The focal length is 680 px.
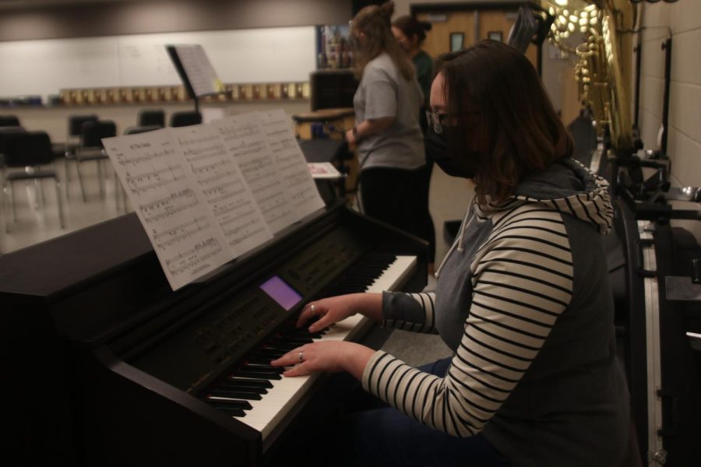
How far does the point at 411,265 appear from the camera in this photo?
89.6 inches

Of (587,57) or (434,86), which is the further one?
(587,57)

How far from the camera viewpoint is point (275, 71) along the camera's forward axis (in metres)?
11.2

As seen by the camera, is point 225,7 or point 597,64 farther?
point 225,7

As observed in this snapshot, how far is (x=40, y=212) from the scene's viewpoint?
7.73 m

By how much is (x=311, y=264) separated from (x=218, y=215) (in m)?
0.46

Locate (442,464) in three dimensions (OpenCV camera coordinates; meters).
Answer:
(0.18, 0.46, 1.35)

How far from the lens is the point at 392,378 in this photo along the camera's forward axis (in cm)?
129

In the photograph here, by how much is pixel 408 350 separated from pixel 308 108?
832cm

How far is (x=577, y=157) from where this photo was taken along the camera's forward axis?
3830mm

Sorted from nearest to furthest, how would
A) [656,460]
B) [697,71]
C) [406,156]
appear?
[656,460] → [697,71] → [406,156]

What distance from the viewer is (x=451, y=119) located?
1254 mm

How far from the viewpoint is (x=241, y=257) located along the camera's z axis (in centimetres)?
170

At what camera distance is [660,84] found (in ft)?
11.0

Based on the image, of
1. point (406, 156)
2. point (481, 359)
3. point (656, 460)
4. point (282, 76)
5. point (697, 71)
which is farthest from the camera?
point (282, 76)

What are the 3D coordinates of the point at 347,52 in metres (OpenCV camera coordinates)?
(-0.04, -2.60, 9.74)

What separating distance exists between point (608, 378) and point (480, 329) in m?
0.30

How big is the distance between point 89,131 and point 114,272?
7.80 meters

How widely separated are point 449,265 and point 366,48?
7.94 feet

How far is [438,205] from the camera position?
7.02m

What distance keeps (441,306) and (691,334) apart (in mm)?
684

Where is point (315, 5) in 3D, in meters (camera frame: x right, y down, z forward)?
(-0.55, -3.64, 10.83)

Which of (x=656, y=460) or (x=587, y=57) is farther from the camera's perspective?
(x=587, y=57)
